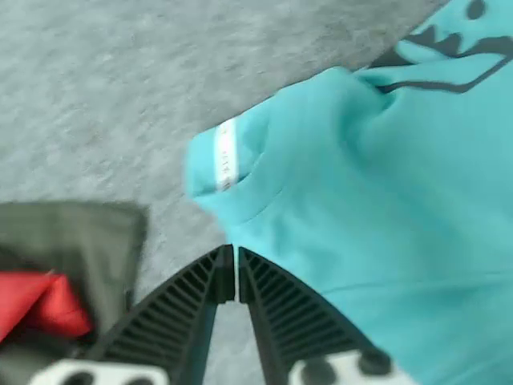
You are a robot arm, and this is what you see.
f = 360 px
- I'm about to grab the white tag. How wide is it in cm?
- I'd put it at 1.3 cm.
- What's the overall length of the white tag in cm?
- Maybe 3.9 cm.
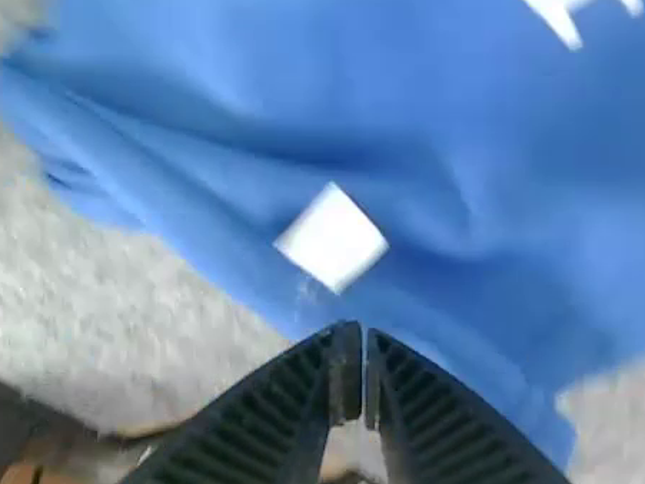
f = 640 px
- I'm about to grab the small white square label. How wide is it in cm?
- I'd put it at 2.5 cm.
